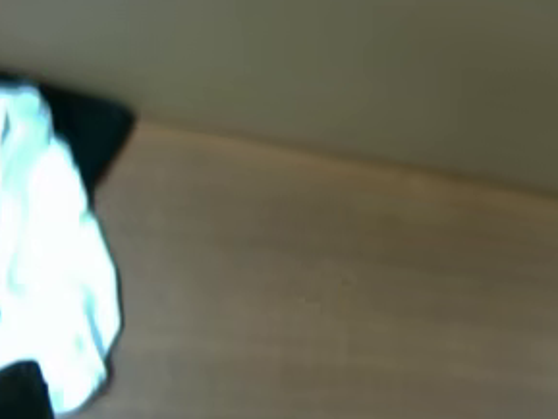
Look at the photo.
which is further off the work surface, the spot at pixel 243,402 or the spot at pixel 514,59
the spot at pixel 514,59
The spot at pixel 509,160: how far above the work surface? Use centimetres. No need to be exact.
4 centimetres
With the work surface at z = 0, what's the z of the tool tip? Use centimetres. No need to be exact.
37 centimetres
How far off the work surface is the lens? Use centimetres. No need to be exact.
47 centimetres
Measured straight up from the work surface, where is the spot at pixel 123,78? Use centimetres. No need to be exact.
6 centimetres
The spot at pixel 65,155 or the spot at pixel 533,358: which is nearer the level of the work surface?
the spot at pixel 533,358
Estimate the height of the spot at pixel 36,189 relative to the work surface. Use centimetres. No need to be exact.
2 centimetres
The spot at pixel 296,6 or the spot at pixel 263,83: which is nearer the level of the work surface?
the spot at pixel 263,83
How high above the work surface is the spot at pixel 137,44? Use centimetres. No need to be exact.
11 centimetres
